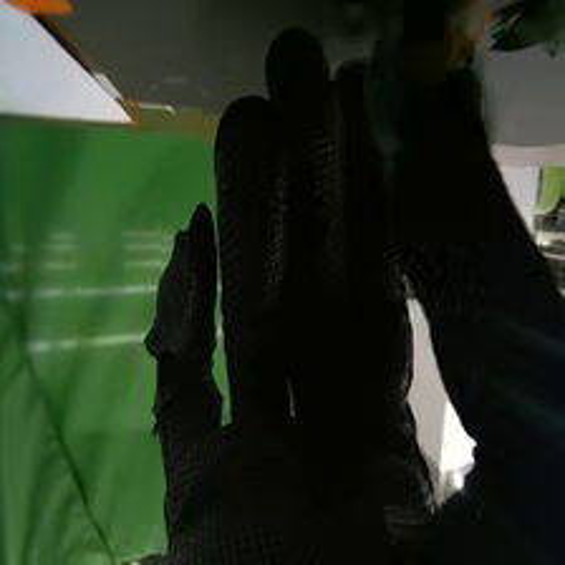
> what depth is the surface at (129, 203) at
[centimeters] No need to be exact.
Approximately 114 centimeters.
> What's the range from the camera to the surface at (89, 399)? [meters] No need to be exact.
Approximately 1.15 meters.
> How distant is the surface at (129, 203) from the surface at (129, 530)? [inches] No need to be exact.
Approximately 32 inches.
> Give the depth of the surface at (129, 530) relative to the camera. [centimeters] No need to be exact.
Approximately 127 centimeters.
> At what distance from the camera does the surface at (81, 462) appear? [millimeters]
Approximately 1175 millimeters.
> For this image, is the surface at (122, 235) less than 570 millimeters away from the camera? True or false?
False.
